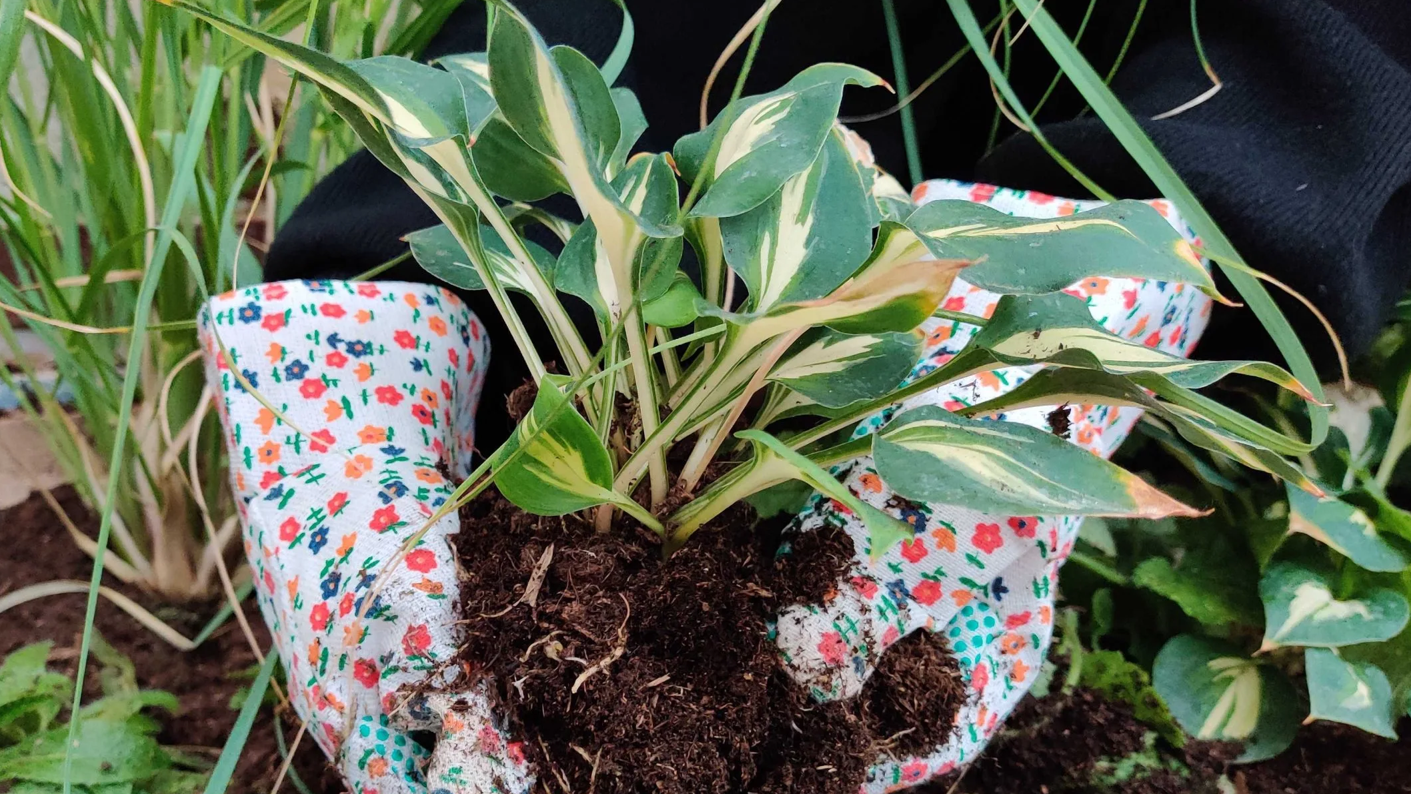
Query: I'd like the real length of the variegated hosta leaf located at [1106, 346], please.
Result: About 7.7 centimeters
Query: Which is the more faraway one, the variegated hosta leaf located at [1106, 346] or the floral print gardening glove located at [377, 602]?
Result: The floral print gardening glove
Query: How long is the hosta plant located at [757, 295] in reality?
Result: About 28.2 centimeters
